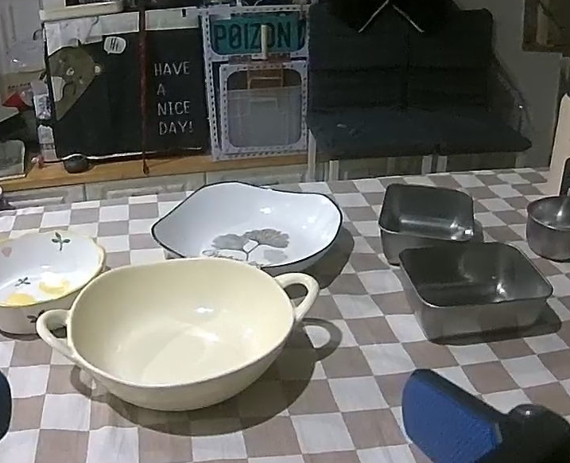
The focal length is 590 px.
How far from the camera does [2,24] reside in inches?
89.68

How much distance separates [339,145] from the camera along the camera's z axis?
199.2 centimetres

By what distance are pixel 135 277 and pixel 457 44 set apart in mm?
2025

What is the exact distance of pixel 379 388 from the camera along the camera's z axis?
1.497ft

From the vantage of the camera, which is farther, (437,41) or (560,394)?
(437,41)

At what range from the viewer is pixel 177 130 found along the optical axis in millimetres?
2260

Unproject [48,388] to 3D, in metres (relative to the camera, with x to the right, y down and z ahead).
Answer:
(-0.189, 0.128, 0.442)

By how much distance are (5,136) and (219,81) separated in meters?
0.952

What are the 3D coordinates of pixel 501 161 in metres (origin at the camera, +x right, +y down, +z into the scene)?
(0.892, -0.281, 2.315)

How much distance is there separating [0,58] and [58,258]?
85.19 inches

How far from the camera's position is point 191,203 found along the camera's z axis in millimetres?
714

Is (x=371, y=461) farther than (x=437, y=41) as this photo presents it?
No

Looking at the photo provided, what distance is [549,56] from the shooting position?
2.366 meters

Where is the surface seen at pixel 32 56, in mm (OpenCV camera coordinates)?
(-1096, -784, 2376)

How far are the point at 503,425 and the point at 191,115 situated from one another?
7.328ft

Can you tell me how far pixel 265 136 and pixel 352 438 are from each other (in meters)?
1.957

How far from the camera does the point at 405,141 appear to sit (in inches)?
80.24

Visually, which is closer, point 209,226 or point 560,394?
point 560,394

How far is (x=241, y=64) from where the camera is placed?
6.990 feet

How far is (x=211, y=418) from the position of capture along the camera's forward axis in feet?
1.392

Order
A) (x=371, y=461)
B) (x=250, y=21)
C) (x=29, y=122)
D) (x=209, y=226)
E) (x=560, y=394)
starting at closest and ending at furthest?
(x=371, y=461) → (x=560, y=394) → (x=209, y=226) → (x=250, y=21) → (x=29, y=122)

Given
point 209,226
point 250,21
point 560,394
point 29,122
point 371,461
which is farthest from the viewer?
point 29,122

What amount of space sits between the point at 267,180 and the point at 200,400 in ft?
6.520
